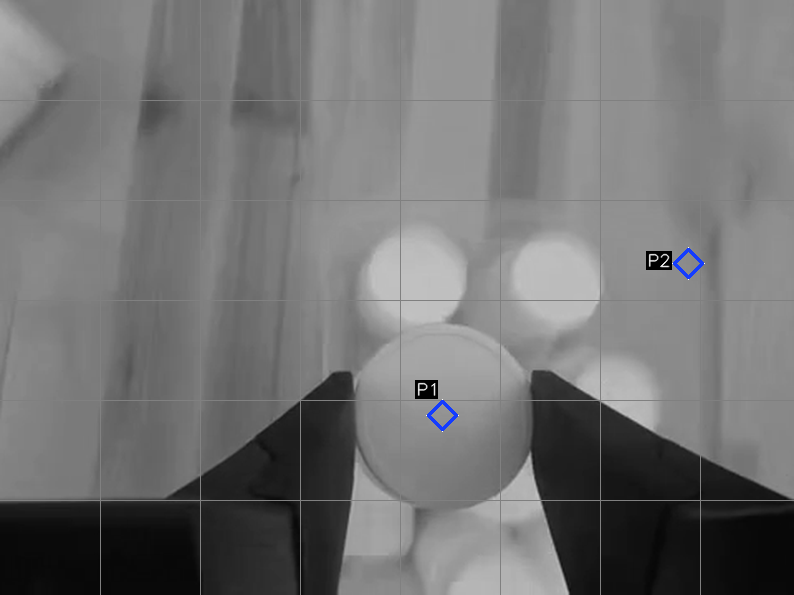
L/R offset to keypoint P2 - right: 0.15 m
